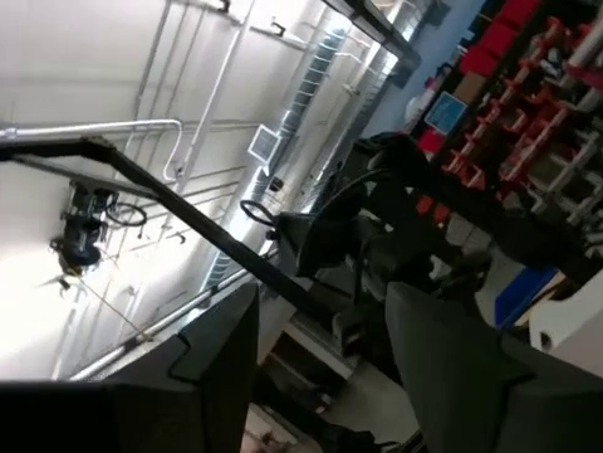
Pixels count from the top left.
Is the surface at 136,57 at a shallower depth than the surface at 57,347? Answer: Yes
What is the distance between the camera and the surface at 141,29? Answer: Around 2.50 metres
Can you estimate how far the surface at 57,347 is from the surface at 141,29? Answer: Around 2.77 metres
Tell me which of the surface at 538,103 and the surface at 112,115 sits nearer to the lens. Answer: The surface at 538,103
